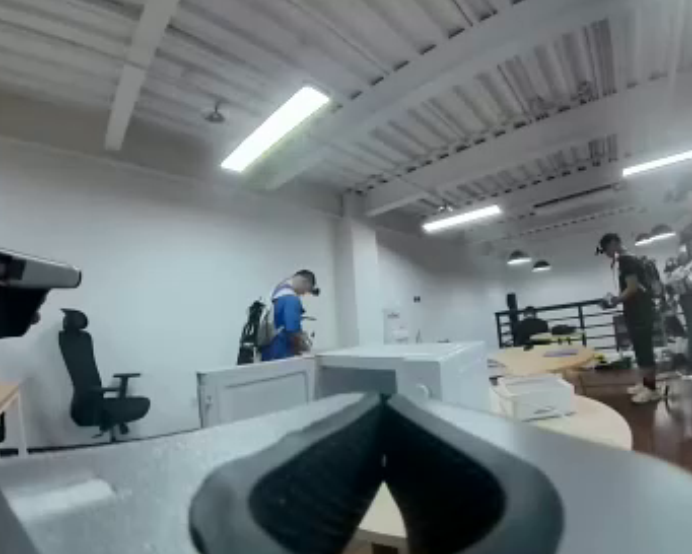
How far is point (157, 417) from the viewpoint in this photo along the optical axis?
2474mm

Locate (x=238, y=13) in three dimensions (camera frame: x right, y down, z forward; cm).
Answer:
(-70.1, -156.4, 144.0)

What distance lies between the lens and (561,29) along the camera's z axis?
1.15 meters

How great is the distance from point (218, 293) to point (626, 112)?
424.1 cm

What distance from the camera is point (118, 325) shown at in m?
2.38

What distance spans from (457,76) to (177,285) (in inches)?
114.16

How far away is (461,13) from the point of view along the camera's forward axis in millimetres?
1414

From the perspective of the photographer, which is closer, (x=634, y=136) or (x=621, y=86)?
(x=621, y=86)

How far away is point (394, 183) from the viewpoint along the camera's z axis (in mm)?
3784

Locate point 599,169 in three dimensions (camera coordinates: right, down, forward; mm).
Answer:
(3468, -1433, 3206)

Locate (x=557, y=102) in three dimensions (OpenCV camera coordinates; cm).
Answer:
(191.4, -158.7, 213.8)

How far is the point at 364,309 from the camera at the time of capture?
397.5 centimetres

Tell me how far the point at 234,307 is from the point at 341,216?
6.136 ft

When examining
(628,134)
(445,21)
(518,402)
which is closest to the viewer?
(518,402)

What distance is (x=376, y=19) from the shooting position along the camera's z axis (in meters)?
1.52

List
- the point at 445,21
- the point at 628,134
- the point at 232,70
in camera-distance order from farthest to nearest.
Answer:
the point at 628,134 > the point at 232,70 > the point at 445,21

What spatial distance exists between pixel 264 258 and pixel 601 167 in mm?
4578

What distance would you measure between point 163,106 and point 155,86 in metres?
0.26

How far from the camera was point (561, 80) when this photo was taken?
186.5cm

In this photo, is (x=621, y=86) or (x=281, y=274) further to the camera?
(x=281, y=274)

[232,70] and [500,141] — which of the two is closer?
[232,70]

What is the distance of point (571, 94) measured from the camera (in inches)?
78.95

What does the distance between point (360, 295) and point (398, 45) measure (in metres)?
2.89
